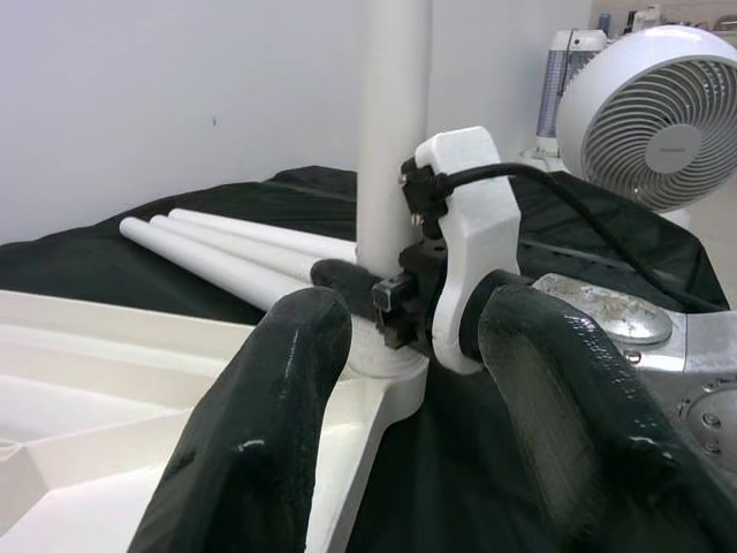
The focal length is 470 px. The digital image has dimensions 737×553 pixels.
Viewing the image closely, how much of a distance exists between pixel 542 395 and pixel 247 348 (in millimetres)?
47

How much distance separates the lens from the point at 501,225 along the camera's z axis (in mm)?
204

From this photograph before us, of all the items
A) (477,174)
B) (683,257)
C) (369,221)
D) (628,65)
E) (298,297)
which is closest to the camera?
(298,297)

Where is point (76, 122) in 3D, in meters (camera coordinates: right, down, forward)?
(-0.325, -0.165, 0.503)

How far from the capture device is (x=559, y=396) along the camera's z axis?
68 millimetres

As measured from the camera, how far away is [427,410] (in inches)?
11.07

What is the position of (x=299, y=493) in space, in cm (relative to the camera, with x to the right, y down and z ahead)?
(-1.0, 3.1, 6.4)

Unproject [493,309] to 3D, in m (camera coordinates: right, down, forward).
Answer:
(0.024, 0.007, 0.094)

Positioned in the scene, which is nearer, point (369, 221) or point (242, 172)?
point (369, 221)

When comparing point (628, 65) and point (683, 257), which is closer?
point (683, 257)

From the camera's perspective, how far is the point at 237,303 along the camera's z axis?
38.4 cm

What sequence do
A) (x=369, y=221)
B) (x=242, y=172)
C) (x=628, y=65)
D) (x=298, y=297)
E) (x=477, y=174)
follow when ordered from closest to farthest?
(x=298, y=297)
(x=477, y=174)
(x=369, y=221)
(x=628, y=65)
(x=242, y=172)

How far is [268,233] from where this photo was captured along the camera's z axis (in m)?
0.446

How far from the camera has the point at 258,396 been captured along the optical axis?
0.202 feet

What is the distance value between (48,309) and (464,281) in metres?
0.282

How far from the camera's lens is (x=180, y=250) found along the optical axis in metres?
0.430

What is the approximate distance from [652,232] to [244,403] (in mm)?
554

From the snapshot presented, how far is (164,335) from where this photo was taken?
288 mm

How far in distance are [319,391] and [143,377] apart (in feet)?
0.805

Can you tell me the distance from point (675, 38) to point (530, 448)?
65.4cm

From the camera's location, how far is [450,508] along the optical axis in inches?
8.86

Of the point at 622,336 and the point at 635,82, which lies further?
the point at 635,82

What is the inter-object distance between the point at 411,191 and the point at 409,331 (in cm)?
6.9
